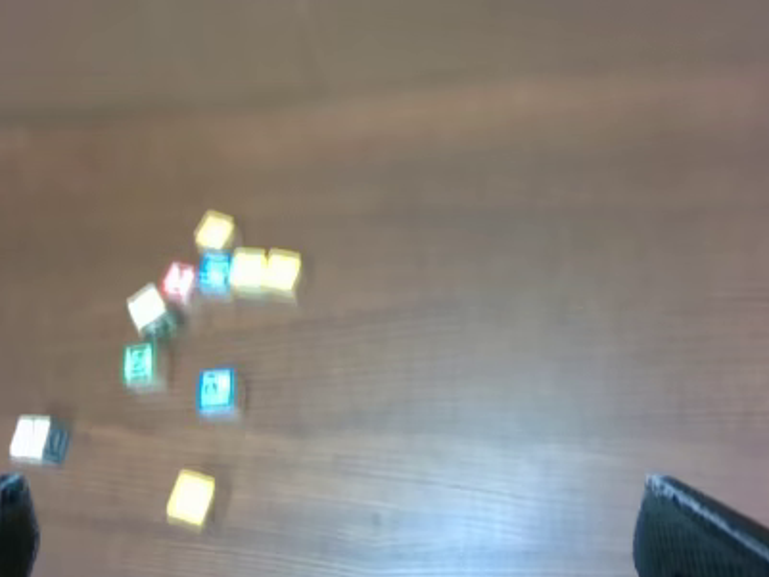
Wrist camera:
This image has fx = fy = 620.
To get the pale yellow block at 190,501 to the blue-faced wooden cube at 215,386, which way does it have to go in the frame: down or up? up
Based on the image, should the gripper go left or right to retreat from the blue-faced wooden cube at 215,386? right
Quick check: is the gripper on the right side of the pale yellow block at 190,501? Yes.
